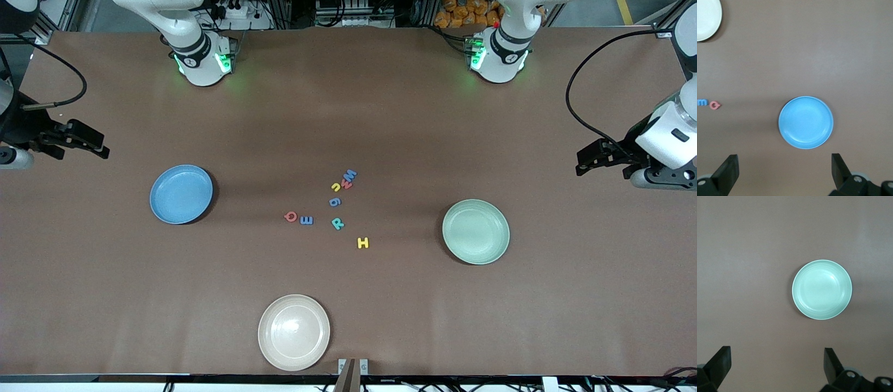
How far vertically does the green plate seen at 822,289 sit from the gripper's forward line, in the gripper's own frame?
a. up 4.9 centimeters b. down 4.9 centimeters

a. up 4.9 centimeters

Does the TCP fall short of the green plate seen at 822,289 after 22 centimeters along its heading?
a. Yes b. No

a. Yes

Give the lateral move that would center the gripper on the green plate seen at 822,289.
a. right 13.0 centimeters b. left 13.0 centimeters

a. right 13.0 centimeters

